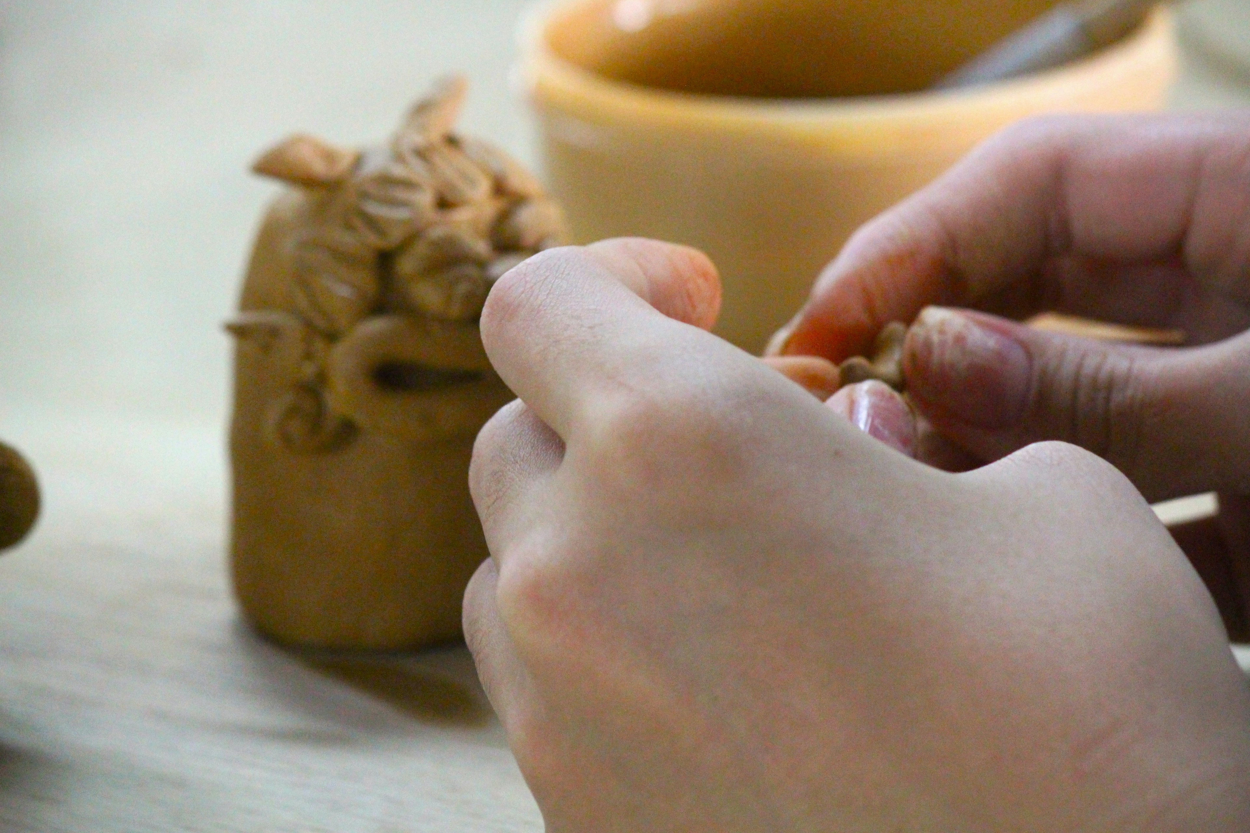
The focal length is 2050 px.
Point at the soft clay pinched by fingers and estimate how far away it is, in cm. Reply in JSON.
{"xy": [851, 367], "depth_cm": 32.1}
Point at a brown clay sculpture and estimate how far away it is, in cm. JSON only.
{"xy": [373, 378], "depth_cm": 35.9}
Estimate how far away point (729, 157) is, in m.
0.434
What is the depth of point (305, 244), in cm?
36.1
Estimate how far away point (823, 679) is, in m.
0.245
